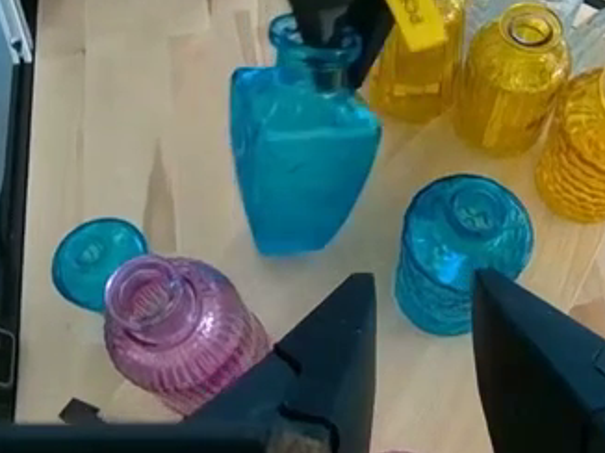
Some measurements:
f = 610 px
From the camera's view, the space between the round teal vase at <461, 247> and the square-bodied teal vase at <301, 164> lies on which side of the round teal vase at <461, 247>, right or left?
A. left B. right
A
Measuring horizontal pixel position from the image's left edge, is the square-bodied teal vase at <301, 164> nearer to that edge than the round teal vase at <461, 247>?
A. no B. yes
B
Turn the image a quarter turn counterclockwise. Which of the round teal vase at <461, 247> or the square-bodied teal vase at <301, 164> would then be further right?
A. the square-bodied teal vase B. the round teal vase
B
